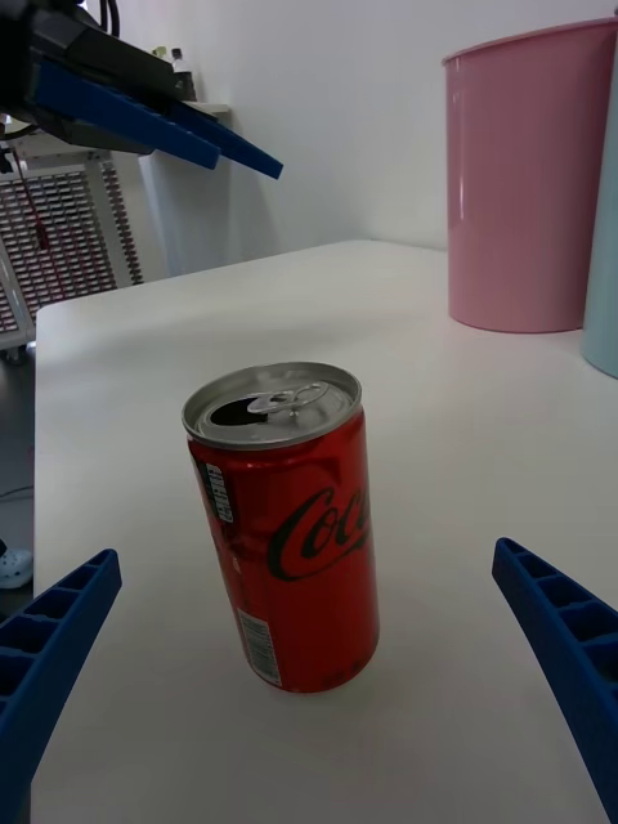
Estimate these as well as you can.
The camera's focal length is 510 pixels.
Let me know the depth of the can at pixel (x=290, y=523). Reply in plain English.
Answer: I'd say 5.3 inches.
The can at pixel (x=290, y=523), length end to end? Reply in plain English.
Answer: close to 4.3 inches
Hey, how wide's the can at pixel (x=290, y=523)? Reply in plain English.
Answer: Approximately 1.9 inches.
